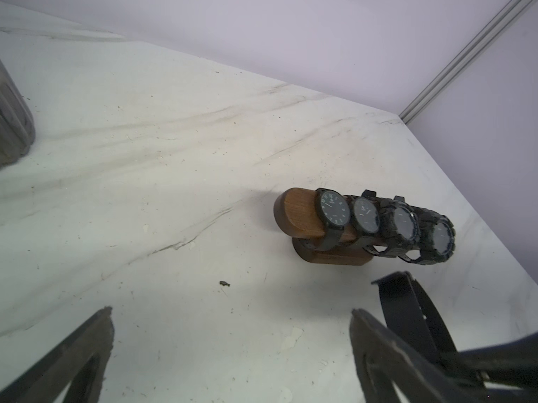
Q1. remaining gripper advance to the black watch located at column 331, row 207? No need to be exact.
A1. Roughly 0.16 m.

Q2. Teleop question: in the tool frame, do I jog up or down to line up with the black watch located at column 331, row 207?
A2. Down.

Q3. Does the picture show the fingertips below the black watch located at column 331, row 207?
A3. Yes.

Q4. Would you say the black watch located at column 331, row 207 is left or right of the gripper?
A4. Right.

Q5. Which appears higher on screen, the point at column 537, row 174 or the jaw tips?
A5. The point at column 537, row 174.

